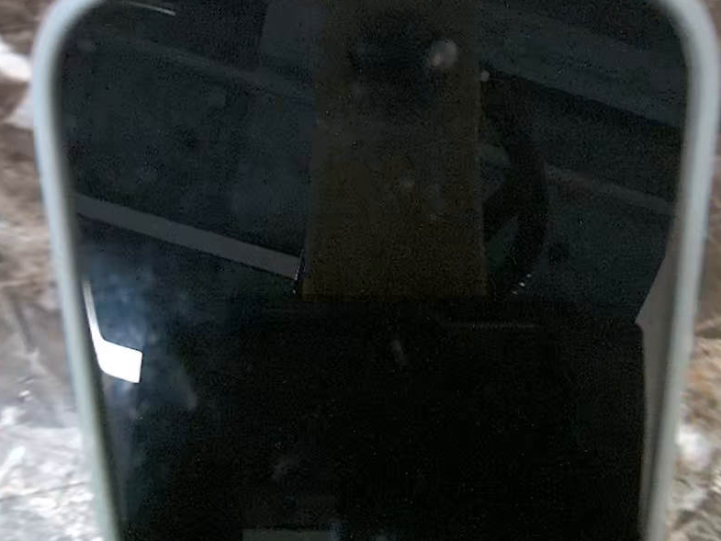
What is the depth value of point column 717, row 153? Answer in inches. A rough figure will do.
I'd say 6 in.

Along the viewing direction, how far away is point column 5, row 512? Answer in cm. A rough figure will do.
Estimated at 17 cm.

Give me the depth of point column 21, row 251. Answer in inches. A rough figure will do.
About 6 in.

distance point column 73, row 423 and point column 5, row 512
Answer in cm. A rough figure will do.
About 3 cm, straight-line.

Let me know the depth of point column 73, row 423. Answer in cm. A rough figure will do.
It's 16 cm away.

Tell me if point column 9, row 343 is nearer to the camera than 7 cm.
no

